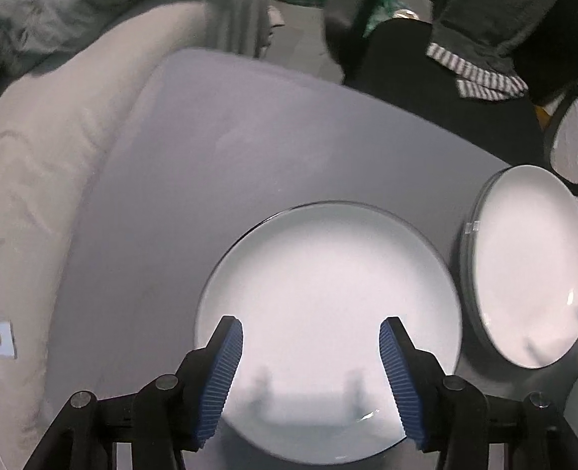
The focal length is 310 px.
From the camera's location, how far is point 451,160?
0.227 meters

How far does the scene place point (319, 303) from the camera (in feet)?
0.660

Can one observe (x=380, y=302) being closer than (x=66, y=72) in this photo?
Yes

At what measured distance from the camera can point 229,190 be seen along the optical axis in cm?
21.2

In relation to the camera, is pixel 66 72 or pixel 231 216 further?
pixel 66 72

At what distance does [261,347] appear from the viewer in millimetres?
190

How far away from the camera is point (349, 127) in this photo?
22.5 cm

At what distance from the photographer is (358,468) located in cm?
18.4

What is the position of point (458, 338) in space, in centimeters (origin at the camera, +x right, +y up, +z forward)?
(11.7, -7.2, 18.0)

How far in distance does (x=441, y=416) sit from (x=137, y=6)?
81.7 cm

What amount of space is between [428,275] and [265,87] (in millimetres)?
189

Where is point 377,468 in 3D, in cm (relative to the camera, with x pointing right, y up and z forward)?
(6.8, -18.8, 18.4)

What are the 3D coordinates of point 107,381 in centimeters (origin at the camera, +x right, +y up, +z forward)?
(-14.1, -11.1, 18.5)

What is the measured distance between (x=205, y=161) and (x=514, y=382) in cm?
32.8

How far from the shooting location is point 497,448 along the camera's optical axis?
0.187m

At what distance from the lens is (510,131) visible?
1.561ft

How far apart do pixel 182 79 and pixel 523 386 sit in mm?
416

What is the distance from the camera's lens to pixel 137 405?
0.209 feet

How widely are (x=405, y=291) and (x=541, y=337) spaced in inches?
5.88

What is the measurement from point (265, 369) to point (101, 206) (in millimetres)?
170

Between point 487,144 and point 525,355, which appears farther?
point 487,144
